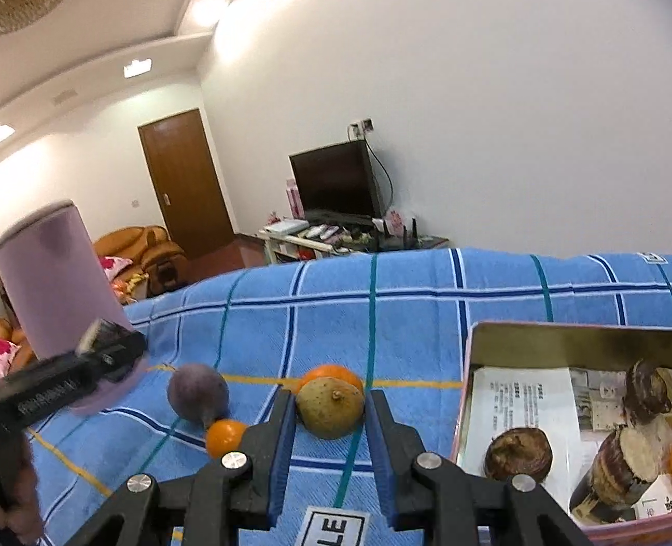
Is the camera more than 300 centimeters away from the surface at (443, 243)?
no
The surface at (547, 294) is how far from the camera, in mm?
231 millimeters
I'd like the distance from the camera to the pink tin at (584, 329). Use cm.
17.7 centimeters
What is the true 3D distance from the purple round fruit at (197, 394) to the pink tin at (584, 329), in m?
0.293 meters
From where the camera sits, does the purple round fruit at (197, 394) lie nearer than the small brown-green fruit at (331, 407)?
no
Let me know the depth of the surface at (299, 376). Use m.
0.265 meters
